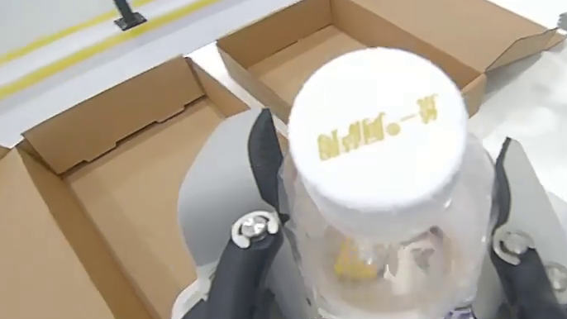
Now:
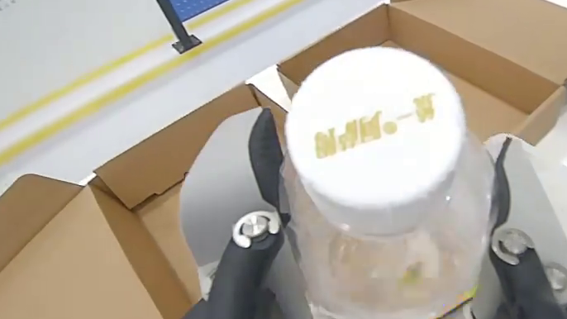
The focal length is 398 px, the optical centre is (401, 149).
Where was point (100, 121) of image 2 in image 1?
[32, 97]
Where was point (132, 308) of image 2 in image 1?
[56, 264]
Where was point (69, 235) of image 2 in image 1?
out of view
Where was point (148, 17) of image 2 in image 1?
out of view
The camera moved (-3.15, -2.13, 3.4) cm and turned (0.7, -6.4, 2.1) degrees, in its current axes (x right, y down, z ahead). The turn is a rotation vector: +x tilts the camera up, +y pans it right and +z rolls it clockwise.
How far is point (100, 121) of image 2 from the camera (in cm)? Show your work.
Match in image 1: (32, 97)
Lens distortion: too large to triangulate
Depth by eye ≈ 186.6 cm
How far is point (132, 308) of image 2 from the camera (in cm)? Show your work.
Match in image 1: (56, 264)
Lens distortion: too large to triangulate
Depth by eye ≈ 33.9 cm
